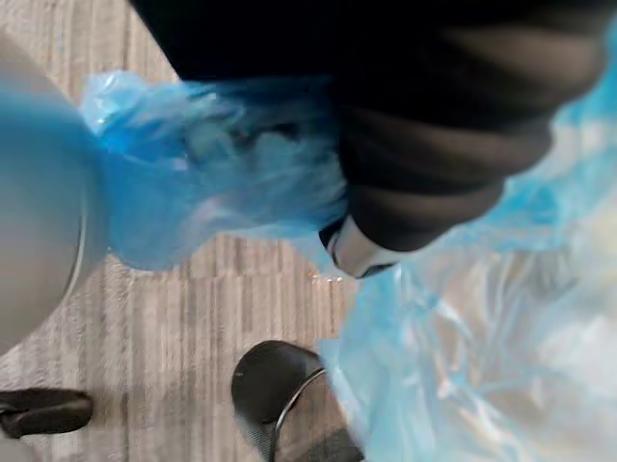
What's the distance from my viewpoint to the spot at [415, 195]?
6.3 cm
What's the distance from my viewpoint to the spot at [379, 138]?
6.0 cm
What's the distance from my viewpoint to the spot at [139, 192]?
9.4 cm
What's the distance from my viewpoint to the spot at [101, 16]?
52.0 cm
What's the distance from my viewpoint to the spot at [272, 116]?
8.0 cm
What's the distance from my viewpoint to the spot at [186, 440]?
60.2 cm
